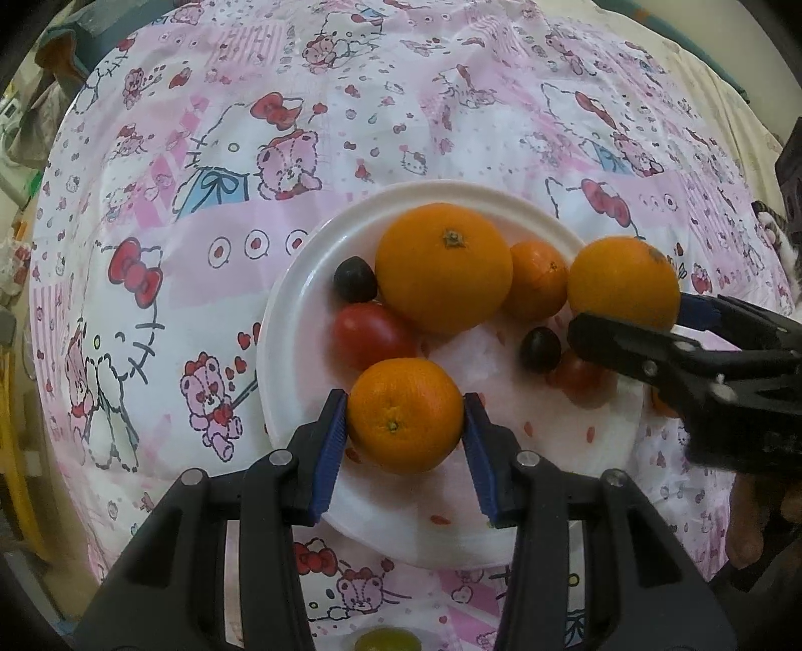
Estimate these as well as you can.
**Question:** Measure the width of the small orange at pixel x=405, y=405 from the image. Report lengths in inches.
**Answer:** 1.6 in

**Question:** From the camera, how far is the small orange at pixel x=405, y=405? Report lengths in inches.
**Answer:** 3.9 in

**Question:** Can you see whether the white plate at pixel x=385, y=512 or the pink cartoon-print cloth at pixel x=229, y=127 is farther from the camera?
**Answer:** the pink cartoon-print cloth

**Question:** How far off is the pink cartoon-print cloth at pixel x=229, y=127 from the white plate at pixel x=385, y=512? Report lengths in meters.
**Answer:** 0.267 m

